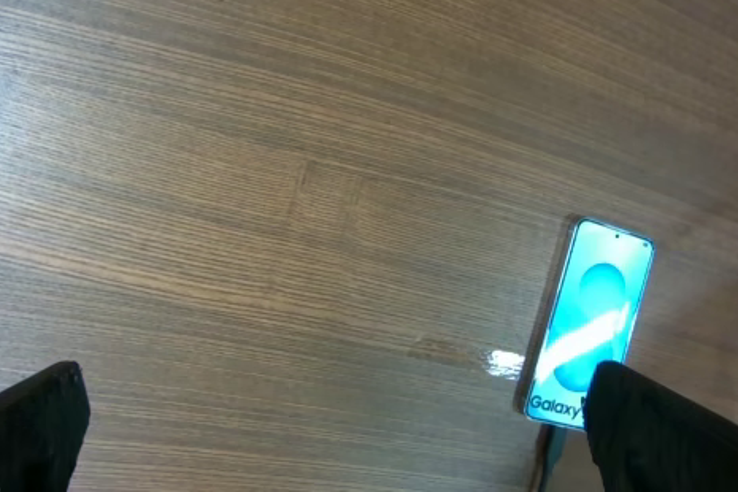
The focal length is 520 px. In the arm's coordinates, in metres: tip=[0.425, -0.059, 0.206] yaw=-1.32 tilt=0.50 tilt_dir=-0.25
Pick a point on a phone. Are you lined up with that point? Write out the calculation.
Phone: pixel (610, 254)
Spot straight below the gripper: (245, 255)
Offset right in the image ~ 0.257 m
Offset up in the image ~ -0.006 m
Image right, in the arm's axes = (cos(yaw), sin(yaw)) = (cos(-1.32), sin(-1.32)) = (0.248, -0.969)
Image up, in the arm's axes = (-sin(yaw), cos(yaw)) = (0.969, 0.248)
Move = offset right * image right + offset up * image up = 0.257 * (0.248, -0.969) + (-0.006) * (0.969, 0.248) = (0.058, -0.251) m
Goal = tip + move = (0.425, -0.059) + (0.058, -0.251) = (0.483, -0.310) m
Length of the move = sqrt(0.058**2 + (-0.251)**2) = 0.258 m
Lined up (within 0.02 m)? 0.258 >= 0.02, so no
